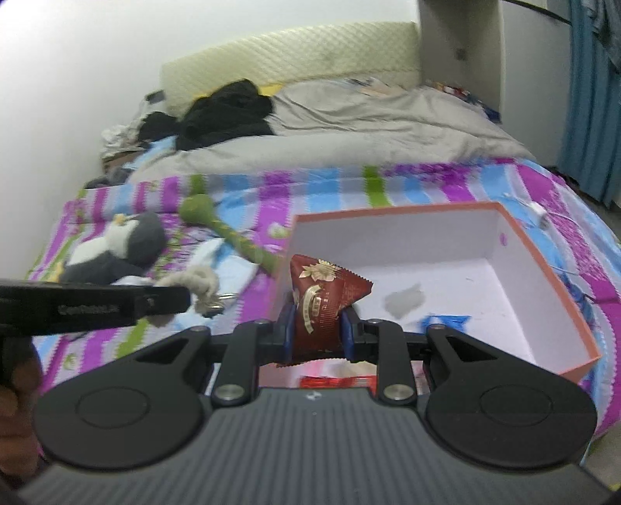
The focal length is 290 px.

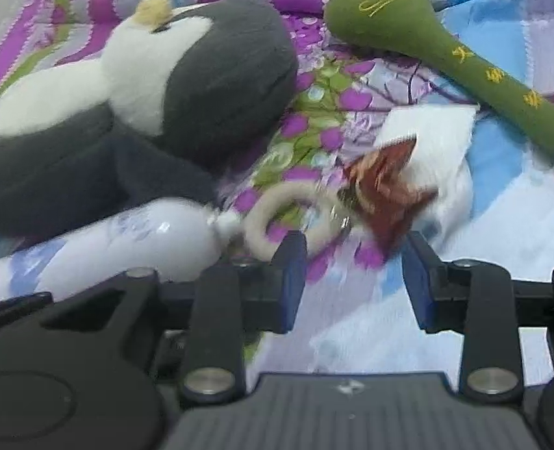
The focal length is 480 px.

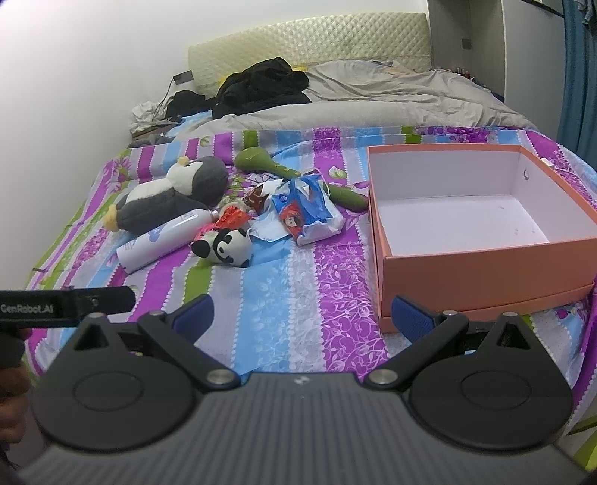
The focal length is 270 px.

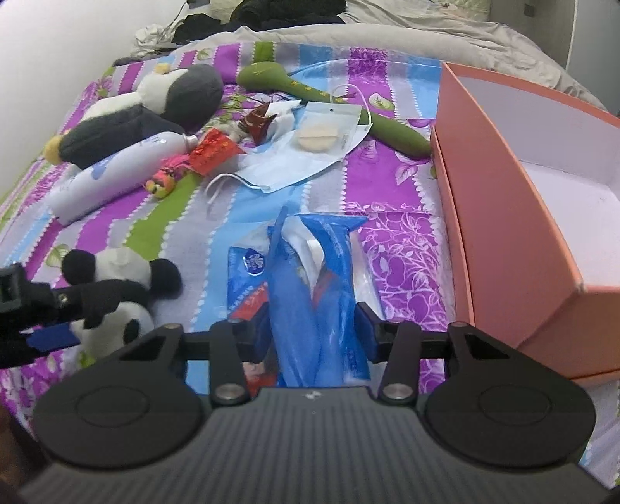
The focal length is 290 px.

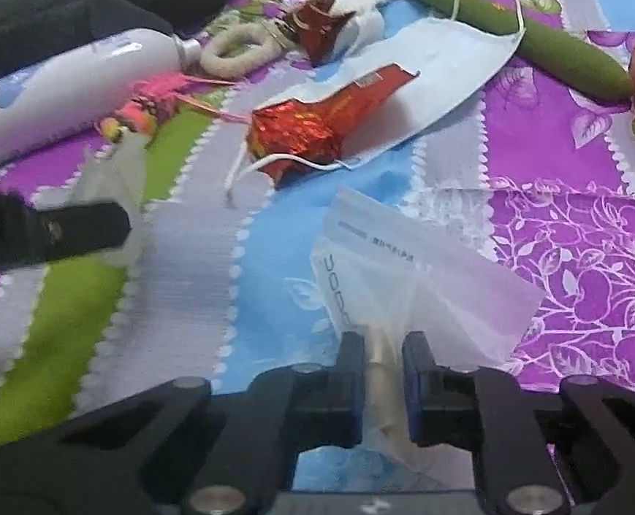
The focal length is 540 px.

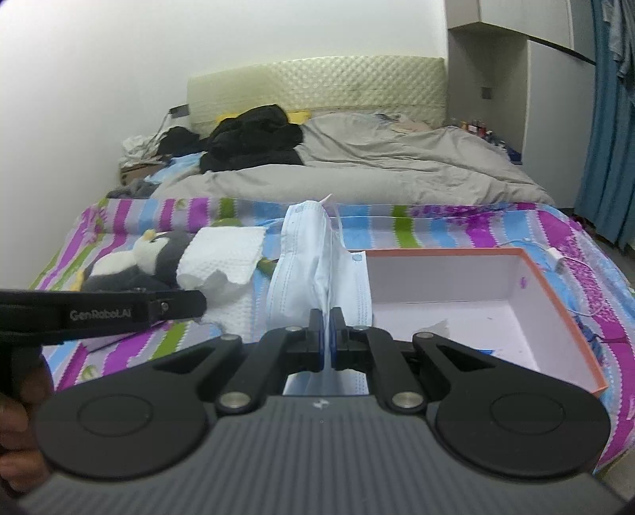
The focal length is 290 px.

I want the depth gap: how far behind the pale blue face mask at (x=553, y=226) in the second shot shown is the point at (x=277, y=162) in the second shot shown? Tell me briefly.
0.10 m farther.

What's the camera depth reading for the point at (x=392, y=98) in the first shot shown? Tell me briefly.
Approximately 1.05 m.

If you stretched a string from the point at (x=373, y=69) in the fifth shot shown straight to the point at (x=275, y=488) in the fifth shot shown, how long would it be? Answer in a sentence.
It's about 0.33 m.

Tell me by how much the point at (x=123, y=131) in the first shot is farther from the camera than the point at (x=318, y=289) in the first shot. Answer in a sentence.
Depth difference is 1.42 m.

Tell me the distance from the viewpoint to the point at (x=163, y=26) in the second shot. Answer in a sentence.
I'd say 0.33 m.

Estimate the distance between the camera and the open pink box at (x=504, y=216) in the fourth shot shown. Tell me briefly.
Maybe 0.12 m.

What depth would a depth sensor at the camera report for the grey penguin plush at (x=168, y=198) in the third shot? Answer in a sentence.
The depth is 0.57 m.

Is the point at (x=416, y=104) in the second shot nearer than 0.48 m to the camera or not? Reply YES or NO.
YES

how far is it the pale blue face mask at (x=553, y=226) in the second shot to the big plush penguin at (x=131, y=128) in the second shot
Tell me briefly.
Somewhere around 0.28 m.

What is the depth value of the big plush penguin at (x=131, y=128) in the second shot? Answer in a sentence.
It's 0.32 m away.

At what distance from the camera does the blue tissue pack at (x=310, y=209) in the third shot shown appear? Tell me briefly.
Roughly 0.47 m.

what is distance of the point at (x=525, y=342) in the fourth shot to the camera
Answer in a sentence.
Its depth is about 0.09 m.

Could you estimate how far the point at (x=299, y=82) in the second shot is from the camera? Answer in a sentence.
The camera is 0.38 m from the point at (x=299, y=82) in the second shot.

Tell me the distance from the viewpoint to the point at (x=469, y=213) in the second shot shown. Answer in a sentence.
The camera is 0.26 m from the point at (x=469, y=213) in the second shot shown.

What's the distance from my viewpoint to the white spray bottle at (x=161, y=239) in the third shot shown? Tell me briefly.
0.50 m from the camera.

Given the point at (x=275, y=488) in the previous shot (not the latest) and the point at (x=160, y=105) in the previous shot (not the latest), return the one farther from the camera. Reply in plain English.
Probably the point at (x=160, y=105) in the previous shot (not the latest).

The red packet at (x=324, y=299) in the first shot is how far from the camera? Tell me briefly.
Looks like 0.13 m.

